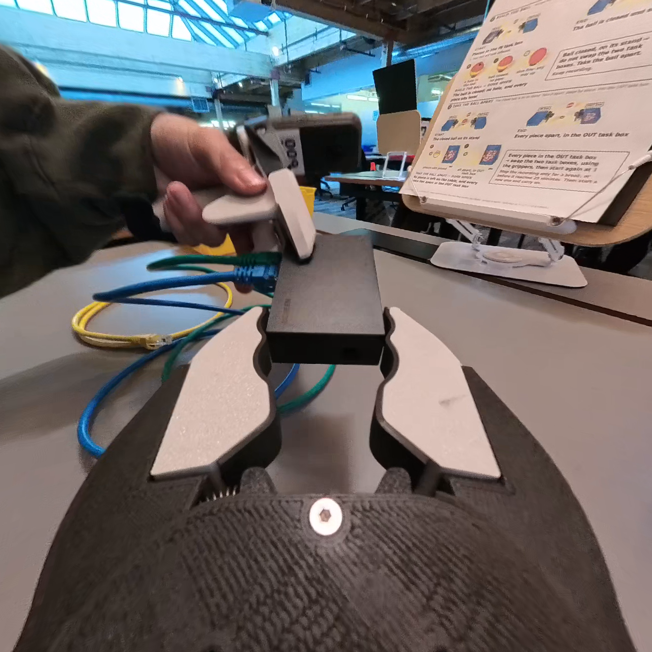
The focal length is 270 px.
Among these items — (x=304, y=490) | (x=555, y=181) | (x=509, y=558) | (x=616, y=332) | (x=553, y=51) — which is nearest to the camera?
(x=509, y=558)

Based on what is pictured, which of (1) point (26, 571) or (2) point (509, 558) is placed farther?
(1) point (26, 571)

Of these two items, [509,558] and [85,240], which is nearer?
[509,558]

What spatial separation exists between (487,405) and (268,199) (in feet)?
0.503

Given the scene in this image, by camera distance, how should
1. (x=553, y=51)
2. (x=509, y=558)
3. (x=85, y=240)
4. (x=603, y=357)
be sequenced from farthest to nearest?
(x=553, y=51)
(x=603, y=357)
(x=85, y=240)
(x=509, y=558)

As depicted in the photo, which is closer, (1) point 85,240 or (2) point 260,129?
(2) point 260,129

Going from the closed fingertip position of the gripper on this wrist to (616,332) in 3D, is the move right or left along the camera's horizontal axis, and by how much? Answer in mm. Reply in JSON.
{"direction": "right", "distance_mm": 327}

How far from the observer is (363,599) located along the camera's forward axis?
1.61 inches

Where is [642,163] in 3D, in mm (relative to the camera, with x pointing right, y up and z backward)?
(321, 164, -277)

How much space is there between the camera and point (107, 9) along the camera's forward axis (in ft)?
14.939

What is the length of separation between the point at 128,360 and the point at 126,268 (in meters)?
0.310

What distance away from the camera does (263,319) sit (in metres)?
0.118

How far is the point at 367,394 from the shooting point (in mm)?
237

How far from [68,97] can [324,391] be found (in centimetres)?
741.2

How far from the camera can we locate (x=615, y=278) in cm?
42.8

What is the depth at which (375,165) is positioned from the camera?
3.357 m

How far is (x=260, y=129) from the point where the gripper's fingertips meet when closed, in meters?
0.132

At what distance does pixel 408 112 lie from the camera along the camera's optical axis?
165.8 cm

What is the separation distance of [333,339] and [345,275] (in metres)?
0.042

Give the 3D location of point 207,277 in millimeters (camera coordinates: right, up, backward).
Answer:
(-69, 28, -160)

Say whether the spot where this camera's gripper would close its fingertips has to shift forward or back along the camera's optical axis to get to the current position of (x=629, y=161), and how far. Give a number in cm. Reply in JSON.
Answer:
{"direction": "forward", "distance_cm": 14.4}

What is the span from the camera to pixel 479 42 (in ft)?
1.405

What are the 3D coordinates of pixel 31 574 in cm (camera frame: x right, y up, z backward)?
(-14.9, -12.5, -13.8)

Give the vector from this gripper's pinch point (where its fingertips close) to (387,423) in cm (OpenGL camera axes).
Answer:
(1.6, -3.4, 7.3)

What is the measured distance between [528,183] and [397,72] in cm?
174.7

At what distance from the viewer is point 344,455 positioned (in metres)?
0.189

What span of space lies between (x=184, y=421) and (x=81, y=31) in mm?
7572
